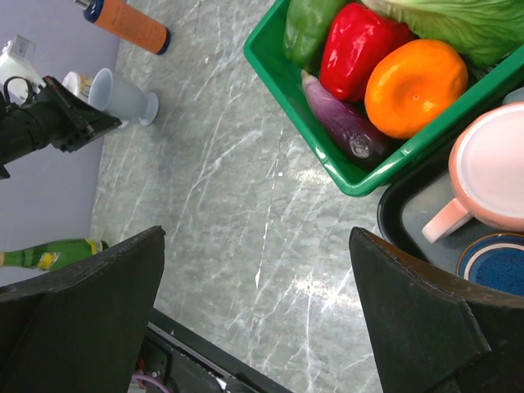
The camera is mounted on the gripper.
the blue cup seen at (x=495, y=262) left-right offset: Right: 15.2 centimetres.
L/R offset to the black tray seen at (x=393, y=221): Right: 12.8 centimetres.
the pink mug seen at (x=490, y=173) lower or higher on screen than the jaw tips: Higher.
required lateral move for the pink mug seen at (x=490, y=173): Right.
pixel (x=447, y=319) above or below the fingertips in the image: Below.
